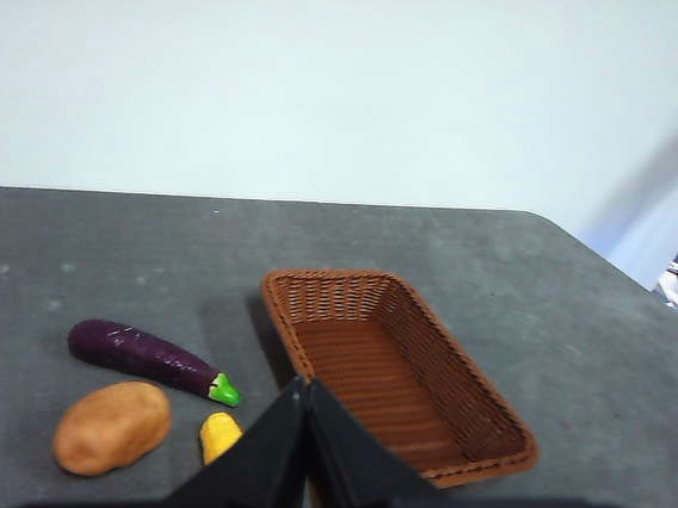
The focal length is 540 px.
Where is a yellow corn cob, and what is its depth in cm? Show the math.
Position in the image: (220, 432)
Endpoints: (202, 446), (233, 419)
Size in pixels = sqrt((233 - 202)^2 + (446 - 419)^2) = 41 px
Real size: about 3.4 cm
Distance from the camera = focal length * real size / size in pixels = 540 * 3.4 / 41 = 44.8 cm
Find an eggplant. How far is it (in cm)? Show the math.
Position in the image: (124, 348)
Endpoints: (69, 332), (229, 380)
Size in pixels = sqrt((229 - 69)^2 + (380 - 332)^2) = 167 px
Real size: about 15.5 cm
Distance from the camera = focal length * real size / size in pixels = 540 * 15.5 / 167 = 50.1 cm
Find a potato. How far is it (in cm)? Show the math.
Position in the image: (122, 420)
Endpoints: (97, 390), (125, 465)
Size in pixels = sqrt((125 - 97)^2 + (465 - 390)^2) = 80 px
Real size: about 6.1 cm
Distance from the camera = focal length * real size / size in pixels = 540 * 6.1 / 80 = 41.2 cm
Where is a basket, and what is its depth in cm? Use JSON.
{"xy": [358, 330], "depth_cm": 65.9}
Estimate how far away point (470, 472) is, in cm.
43.9
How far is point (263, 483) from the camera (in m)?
0.08
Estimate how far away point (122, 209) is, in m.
0.78
